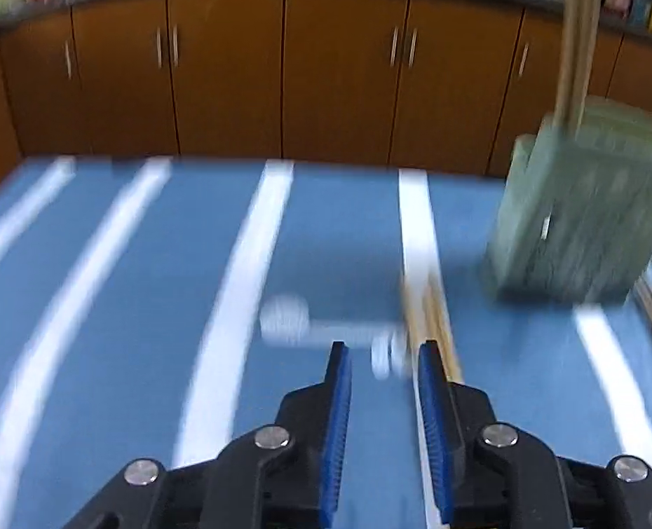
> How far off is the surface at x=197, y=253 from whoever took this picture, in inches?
13.3
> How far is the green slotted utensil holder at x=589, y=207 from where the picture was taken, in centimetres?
23.6
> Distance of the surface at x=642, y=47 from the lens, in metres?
1.122
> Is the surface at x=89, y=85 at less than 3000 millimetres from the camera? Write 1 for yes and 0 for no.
1
